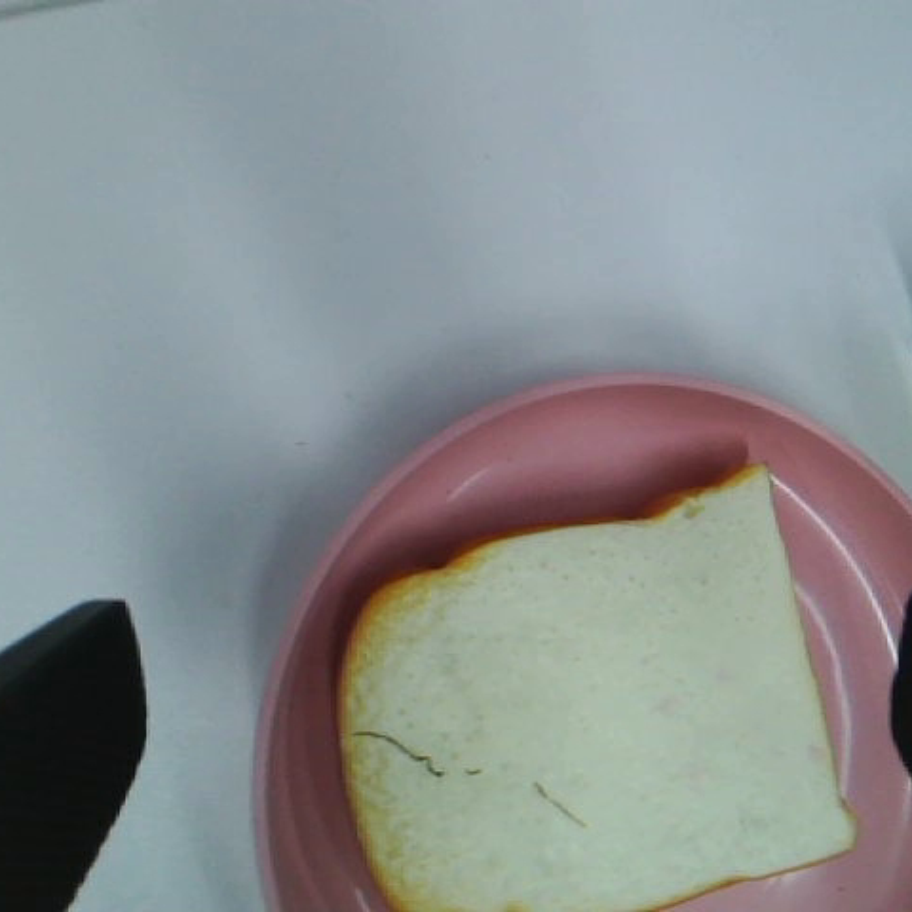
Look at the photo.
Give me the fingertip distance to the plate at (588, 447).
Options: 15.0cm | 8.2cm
15.0cm
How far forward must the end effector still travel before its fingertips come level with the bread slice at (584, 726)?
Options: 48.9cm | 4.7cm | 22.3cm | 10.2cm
10.2cm
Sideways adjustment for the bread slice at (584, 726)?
right: 1.9cm
